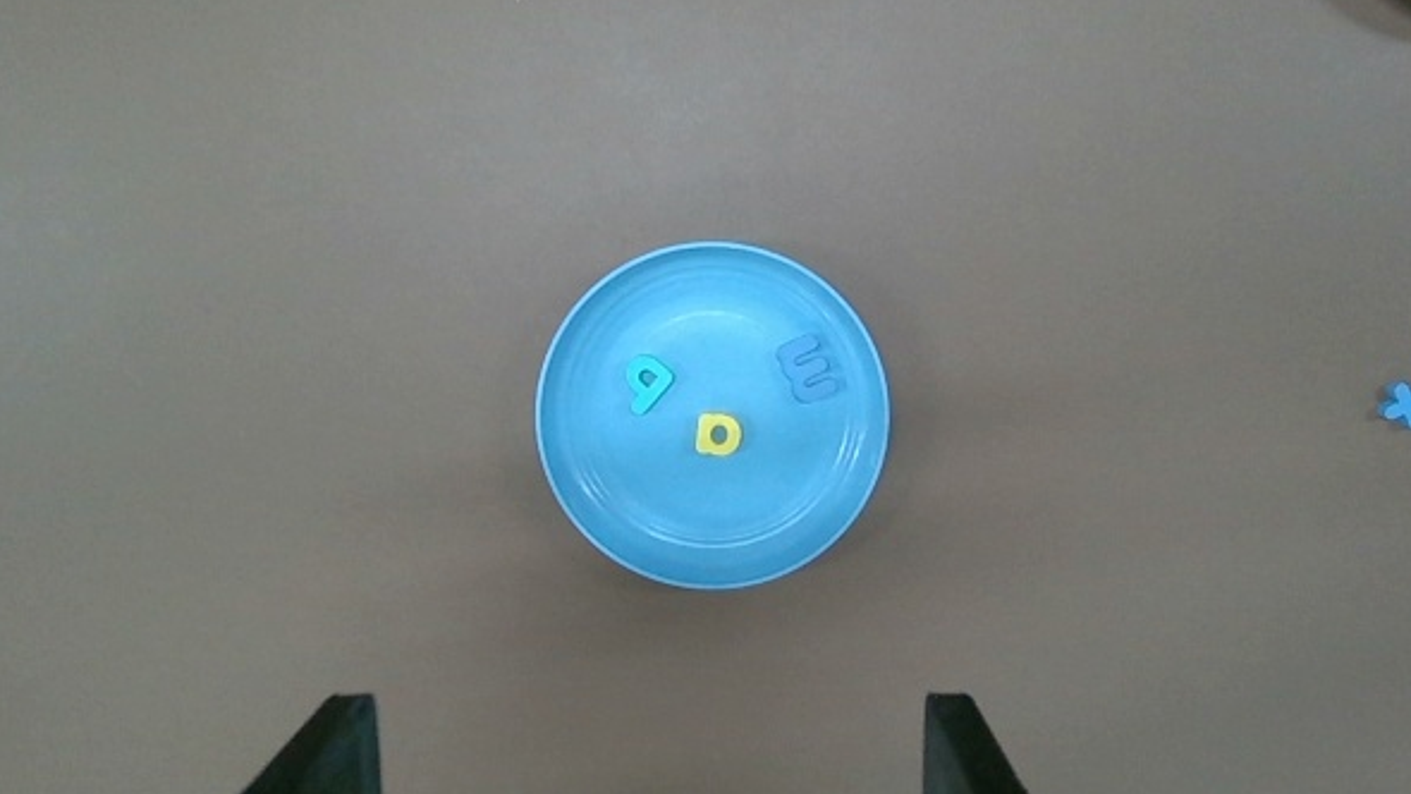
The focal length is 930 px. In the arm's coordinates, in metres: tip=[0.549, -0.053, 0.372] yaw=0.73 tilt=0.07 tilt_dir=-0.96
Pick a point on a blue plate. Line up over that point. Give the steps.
Blue plate: pixel (713, 407)
Going straight down, the gripper lands at: (701, 371)
Error right in the image ≈ 0.007 m
Error up in the image ≈ -0.021 m
Image right, in the arm's axes = (cos(yaw), sin(yaw)) = (cos(0.73), sin(0.73)) = (0.745, 0.667)
Image up, in the arm's axes = (-sin(yaw), cos(yaw)) = (-0.667, 0.745)
Move = error right · image right + error up · image up = 0.007 · (0.745, 0.667) + (-0.021) · (-0.667, 0.745) = (0.019, -0.011) m
Target = tip + move = (0.549, -0.053) + (0.019, -0.011) = (0.568, -0.064) m
Length of the move = √(0.019² + (-0.011)²) = 0.022 m
Lined up before moving (within 0.02 m)? 0.022 ≥ 0.02, so no
